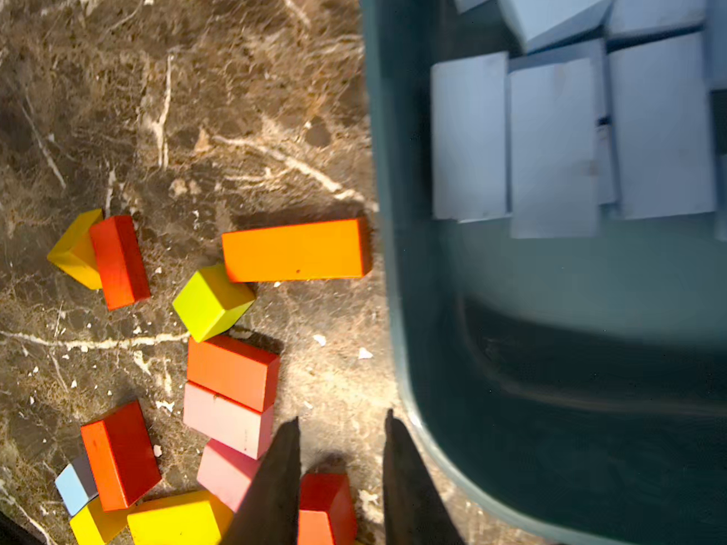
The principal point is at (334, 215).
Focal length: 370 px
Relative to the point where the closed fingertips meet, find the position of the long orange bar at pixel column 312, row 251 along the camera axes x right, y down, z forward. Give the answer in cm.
(-1.3, -3.7, 10.9)
